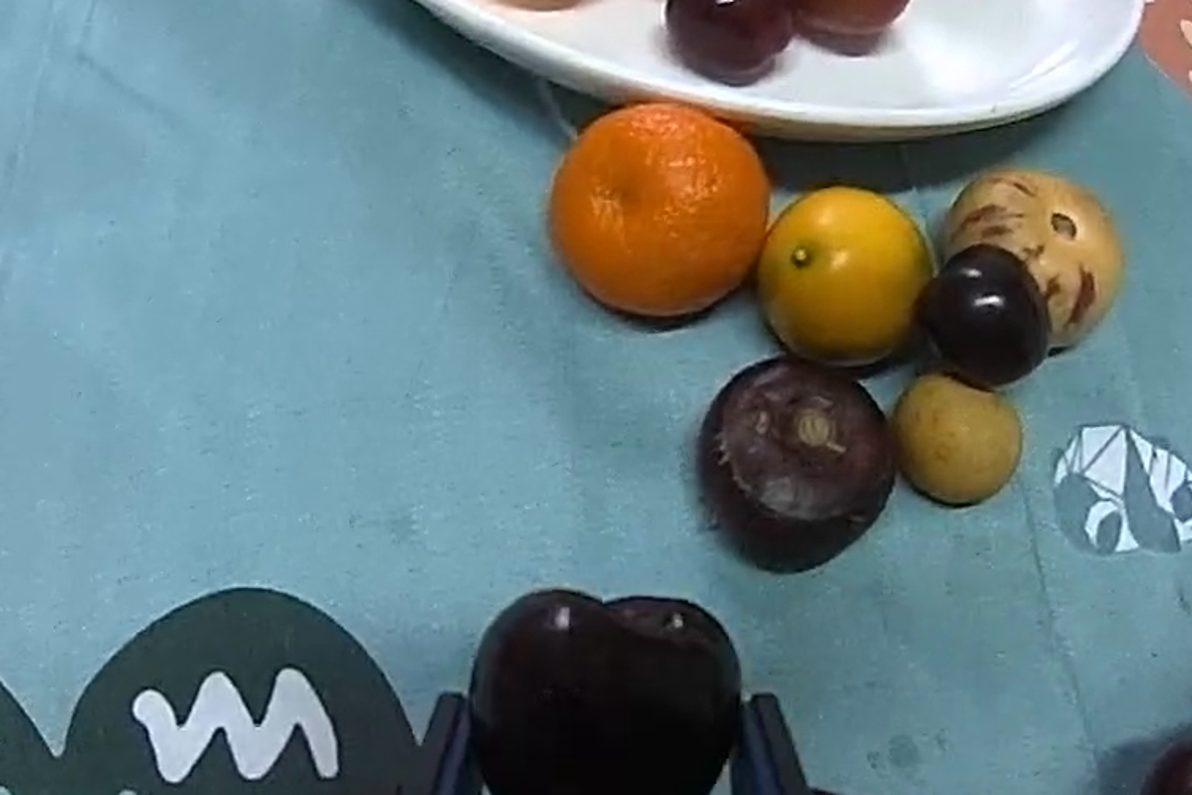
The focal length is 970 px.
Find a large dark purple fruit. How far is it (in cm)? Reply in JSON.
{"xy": [606, 713], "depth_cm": 10.4}
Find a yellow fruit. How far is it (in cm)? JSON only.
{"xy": [843, 256], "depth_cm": 18.6}
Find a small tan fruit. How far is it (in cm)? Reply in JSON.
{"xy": [958, 435], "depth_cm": 18.9}
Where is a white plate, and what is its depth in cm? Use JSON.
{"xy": [1018, 43], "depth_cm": 24.9}
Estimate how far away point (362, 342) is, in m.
0.205
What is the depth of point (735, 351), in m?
0.211
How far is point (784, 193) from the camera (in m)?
0.229
